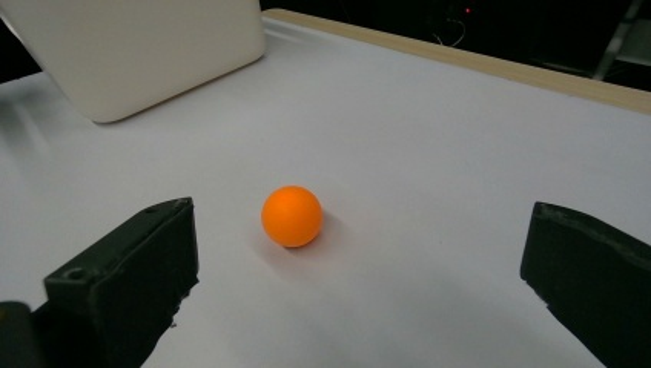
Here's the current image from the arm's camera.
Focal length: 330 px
### If you measured from the camera, would the point at [360, 59] or the point at [221, 131] be closer?
The point at [221, 131]

### So how far away from us is the point at [344, 109] in this picture?
13.9 in

### In this picture, how far from the camera is the point at [487, 301]?
7.6 in

### Which one is deeper in the image, the point at [329, 111] or the point at [100, 207]?
The point at [329, 111]

